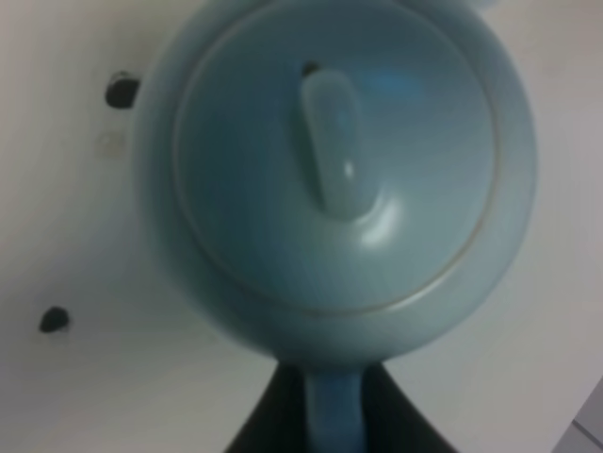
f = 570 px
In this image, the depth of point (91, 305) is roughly 8.0 inches.
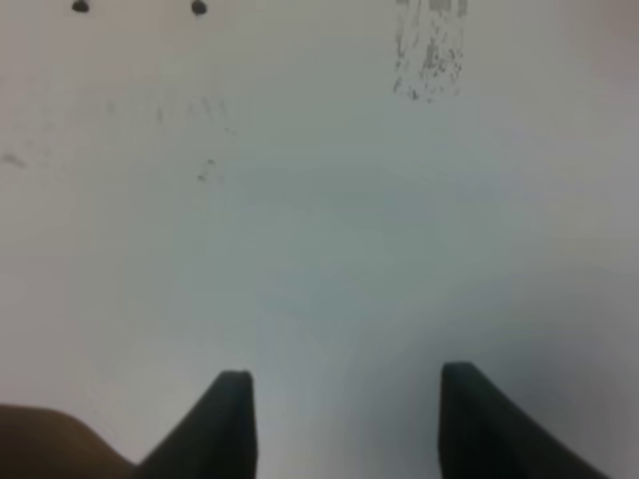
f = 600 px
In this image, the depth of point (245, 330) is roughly 12.5 inches.
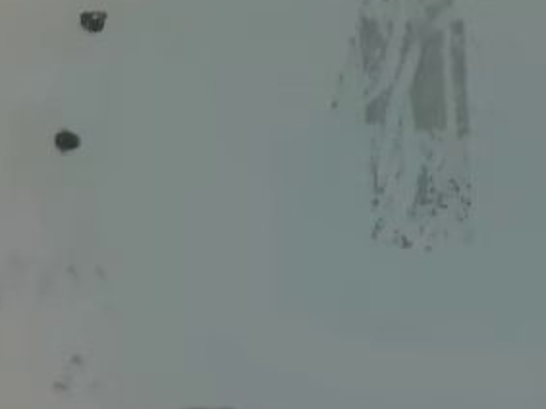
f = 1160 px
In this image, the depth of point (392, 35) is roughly 19.8 inches.
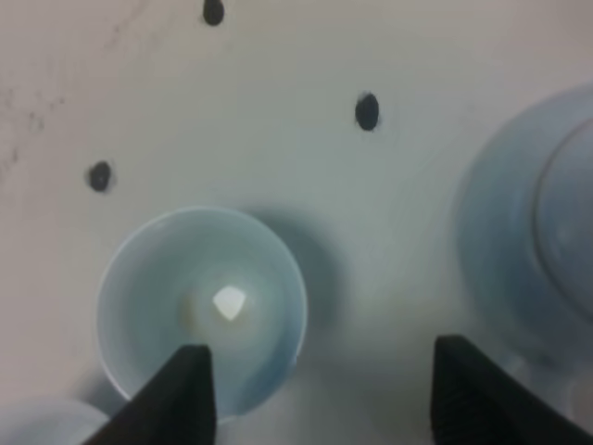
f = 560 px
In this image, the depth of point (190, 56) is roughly 8.0 inches.
